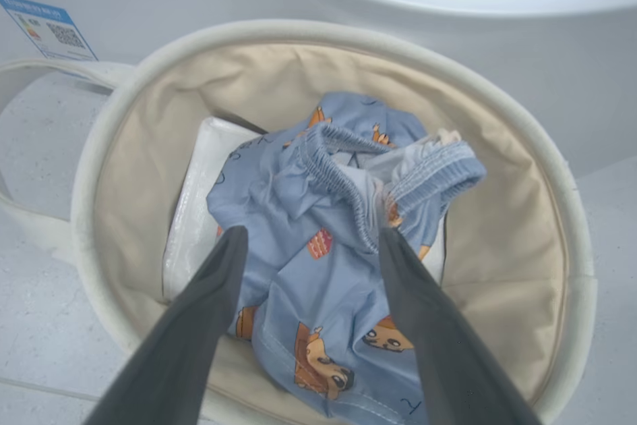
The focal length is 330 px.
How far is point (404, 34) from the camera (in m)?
0.230
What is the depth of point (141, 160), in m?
0.218
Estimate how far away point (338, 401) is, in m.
0.184
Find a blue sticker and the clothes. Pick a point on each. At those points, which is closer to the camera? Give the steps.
Blue sticker: pixel (45, 25), depth ≈ 30.3 cm
Clothes: pixel (298, 188), depth ≈ 19.2 cm
Compare the depths: 19.2 < 30.3
Answer: clothes
